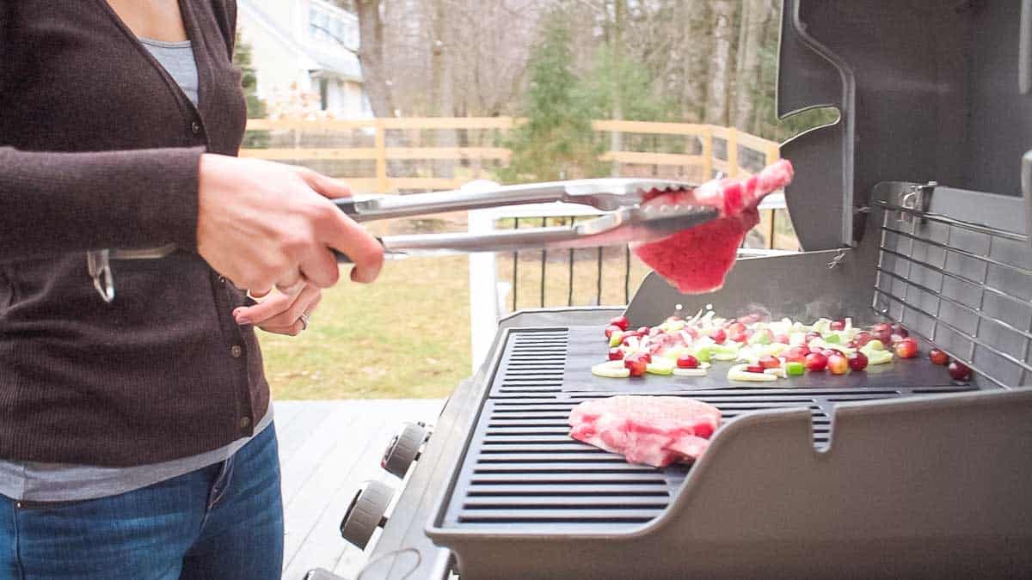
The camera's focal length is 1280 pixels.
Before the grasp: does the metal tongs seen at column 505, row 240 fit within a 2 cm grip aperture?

nope

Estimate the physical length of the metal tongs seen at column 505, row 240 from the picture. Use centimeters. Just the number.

40.0

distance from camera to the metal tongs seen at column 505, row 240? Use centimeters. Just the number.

80.4

